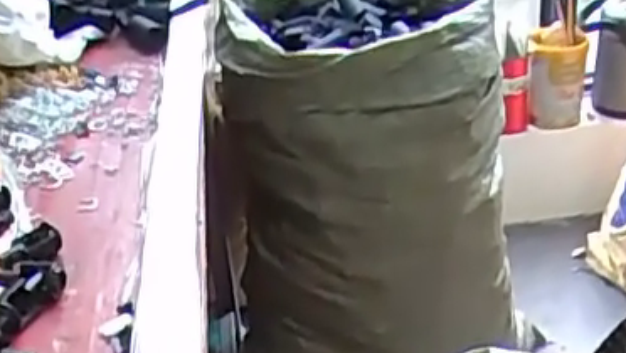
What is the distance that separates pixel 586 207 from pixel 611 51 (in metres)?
0.36

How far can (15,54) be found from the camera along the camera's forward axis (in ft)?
3.50

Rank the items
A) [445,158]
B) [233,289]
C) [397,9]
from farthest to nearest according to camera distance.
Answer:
[233,289], [397,9], [445,158]

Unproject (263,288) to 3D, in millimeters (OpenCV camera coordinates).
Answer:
(-70, 158, 1341)

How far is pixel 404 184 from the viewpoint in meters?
1.22

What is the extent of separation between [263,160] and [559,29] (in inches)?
33.22

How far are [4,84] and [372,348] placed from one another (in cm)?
63.8

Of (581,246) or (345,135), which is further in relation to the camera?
(581,246)

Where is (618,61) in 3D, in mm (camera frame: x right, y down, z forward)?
(589, -222, 1848)

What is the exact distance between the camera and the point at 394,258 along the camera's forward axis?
125.6cm

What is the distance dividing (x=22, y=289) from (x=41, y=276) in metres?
0.02

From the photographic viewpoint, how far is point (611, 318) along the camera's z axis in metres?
1.78

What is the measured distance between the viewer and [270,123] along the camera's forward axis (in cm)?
121.5

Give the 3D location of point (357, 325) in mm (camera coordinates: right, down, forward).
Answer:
(63, 209, 1334)

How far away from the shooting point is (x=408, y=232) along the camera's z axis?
1242 millimetres

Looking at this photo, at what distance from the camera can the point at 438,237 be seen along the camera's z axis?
1.27 m

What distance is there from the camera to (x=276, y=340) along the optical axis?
1.40 m

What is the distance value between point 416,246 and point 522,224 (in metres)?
0.72

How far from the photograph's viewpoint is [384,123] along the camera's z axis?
117.2cm

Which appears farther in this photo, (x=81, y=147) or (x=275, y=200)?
(x=275, y=200)

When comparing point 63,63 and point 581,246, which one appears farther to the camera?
point 581,246

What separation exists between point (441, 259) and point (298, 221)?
203mm

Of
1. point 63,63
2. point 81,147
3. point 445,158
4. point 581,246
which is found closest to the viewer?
point 81,147
